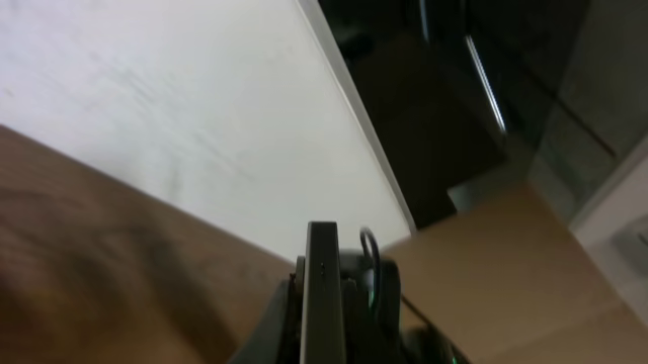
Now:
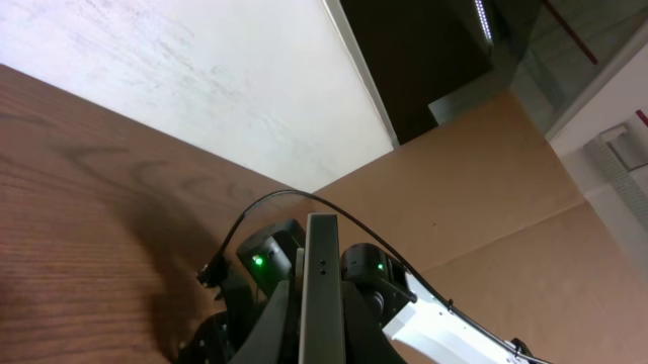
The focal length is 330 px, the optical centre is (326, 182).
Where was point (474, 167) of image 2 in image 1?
[496, 257]
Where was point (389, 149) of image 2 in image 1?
[406, 233]
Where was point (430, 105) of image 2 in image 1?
[449, 191]
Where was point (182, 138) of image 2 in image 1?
[202, 217]
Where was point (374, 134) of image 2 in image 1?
[391, 219]
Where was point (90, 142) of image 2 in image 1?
[114, 220]
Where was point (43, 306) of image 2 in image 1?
out of view
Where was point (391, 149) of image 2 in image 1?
[408, 233]
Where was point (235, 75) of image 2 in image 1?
[259, 161]
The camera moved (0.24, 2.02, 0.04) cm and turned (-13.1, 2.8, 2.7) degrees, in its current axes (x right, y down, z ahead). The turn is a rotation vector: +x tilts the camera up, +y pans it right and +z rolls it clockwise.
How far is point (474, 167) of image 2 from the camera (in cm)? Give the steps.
Match in image 1: (496, 257)
Lens distortion: small
With the camera's turn undone = (496, 257) rotated by (13.1, -2.8, -2.7) degrees = (474, 172)
Disparity in y = 172 − 167 = 5 px, too small to triangulate
Estimated depth ≈ 100.9 cm
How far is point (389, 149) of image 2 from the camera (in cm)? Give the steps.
Match in image 1: (406, 233)
Lens distortion: small
With the camera's turn undone = (406, 233) rotated by (13.1, -2.8, -2.7) degrees = (389, 154)
Disparity in y = 154 − 149 = 5 px, too small to triangulate
Estimated depth ≈ 112.6 cm
